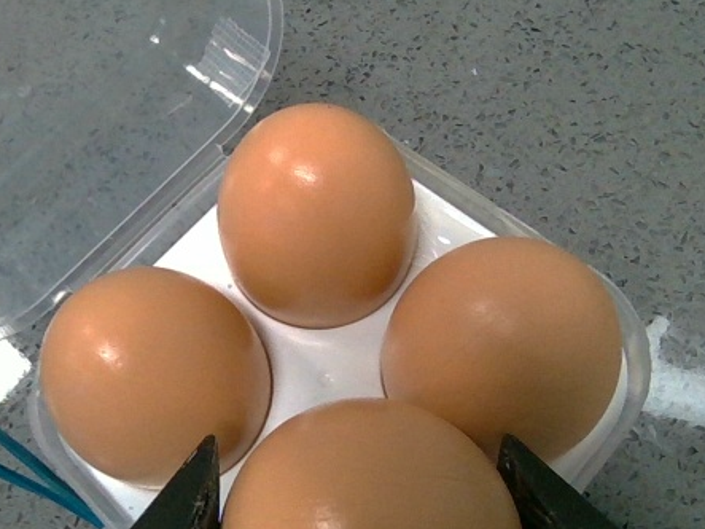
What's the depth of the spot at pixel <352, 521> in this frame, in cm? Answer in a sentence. The range from the camera to the spot at pixel <352, 521> is 6.9 cm.
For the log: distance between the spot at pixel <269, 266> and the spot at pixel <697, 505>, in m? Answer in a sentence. As the crow flies, the spot at pixel <269, 266> to the spot at pixel <697, 505> is 0.106 m.
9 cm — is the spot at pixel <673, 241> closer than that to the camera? no
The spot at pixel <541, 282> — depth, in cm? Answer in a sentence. The depth of the spot at pixel <541, 282> is 9.9 cm.
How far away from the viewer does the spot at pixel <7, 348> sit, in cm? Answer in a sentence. In camera coordinates, the spot at pixel <7, 348> has a depth of 16.9 cm.
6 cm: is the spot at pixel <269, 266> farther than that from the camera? yes
